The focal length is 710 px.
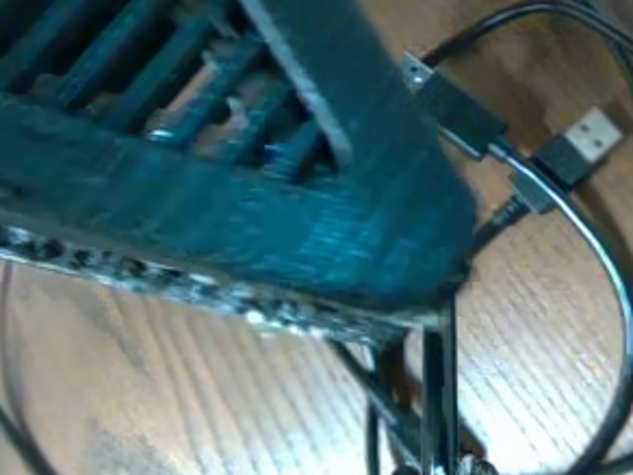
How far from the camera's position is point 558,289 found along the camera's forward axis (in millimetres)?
197

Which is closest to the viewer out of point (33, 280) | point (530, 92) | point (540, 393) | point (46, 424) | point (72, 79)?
point (72, 79)

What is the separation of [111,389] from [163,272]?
22.1 cm

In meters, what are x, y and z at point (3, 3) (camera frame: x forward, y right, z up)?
(0.069, -0.027, 0.020)

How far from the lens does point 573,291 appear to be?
0.637ft

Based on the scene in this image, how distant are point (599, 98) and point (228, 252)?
0.555 ft

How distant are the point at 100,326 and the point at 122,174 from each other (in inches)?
9.16

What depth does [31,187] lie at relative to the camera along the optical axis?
0.066 metres

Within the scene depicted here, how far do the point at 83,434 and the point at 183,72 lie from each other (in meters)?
0.241

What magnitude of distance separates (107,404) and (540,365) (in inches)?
6.57

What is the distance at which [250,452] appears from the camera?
0.788 ft

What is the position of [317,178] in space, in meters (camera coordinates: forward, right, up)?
(0.072, 0.000, 0.006)

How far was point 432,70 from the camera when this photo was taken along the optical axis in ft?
0.765

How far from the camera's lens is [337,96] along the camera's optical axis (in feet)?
0.234

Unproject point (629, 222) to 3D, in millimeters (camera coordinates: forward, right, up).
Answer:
(190, 89, 5)

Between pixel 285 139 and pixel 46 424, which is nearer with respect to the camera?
pixel 285 139

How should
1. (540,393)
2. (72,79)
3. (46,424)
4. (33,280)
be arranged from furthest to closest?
(33,280), (46,424), (540,393), (72,79)

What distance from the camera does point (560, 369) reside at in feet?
0.628

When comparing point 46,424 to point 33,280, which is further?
point 33,280

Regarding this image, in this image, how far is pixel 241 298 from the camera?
7.2 centimetres

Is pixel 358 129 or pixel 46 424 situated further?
pixel 46 424

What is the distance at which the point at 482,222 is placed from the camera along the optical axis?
0.213m
